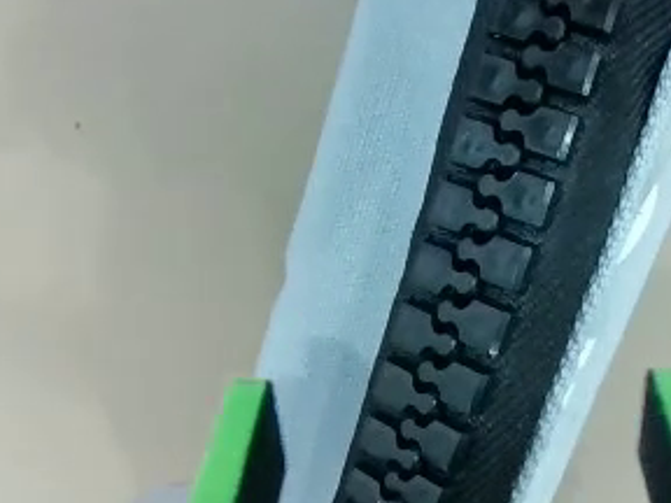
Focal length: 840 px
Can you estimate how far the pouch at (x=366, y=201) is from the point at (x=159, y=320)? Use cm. ~6.8cm
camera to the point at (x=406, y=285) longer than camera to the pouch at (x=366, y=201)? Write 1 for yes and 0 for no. 0
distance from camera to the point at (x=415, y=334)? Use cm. The camera is 12.2cm from the point at (x=415, y=334).
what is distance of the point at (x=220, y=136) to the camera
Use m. It's roughly 0.196m from the lens.
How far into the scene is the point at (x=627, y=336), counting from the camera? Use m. It's roughly 0.190m from the lens.
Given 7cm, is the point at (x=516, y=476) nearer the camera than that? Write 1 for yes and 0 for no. 0
